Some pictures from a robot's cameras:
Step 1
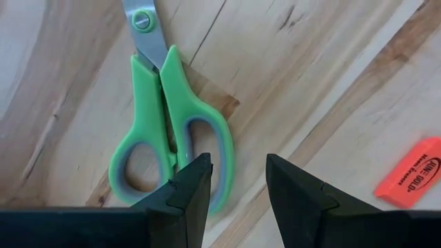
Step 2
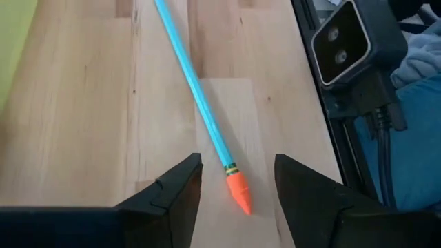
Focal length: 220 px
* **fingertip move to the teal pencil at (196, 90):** Left by 2.8 centimeters, up by 2.5 centimeters, forward by 5.9 centimeters
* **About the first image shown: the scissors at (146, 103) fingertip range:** 6.8 centimeters
